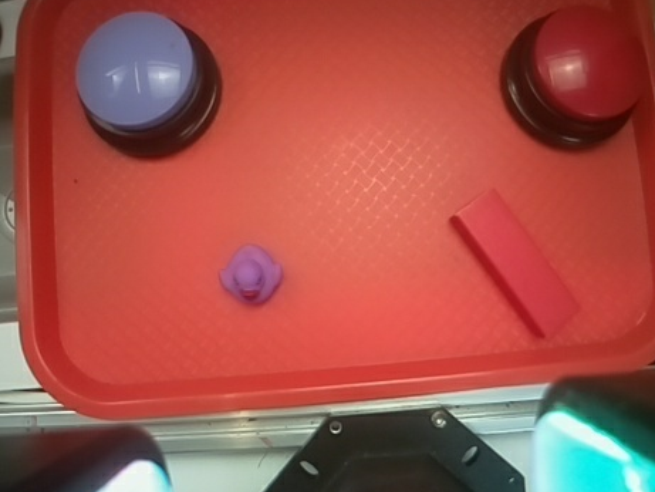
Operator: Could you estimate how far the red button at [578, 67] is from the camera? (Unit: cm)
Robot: 27 centimetres.
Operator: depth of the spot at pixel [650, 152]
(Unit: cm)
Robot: 29 centimetres.
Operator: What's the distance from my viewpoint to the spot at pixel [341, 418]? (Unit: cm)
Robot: 26 centimetres.
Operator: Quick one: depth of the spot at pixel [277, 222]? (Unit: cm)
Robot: 30 centimetres.
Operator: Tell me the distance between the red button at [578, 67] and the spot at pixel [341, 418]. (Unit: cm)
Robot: 25 centimetres.
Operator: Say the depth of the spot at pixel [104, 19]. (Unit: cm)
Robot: 32 centimetres.
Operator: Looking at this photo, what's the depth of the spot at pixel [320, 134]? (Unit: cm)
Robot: 31 centimetres.
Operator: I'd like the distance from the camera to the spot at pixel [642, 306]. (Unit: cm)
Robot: 28 centimetres.
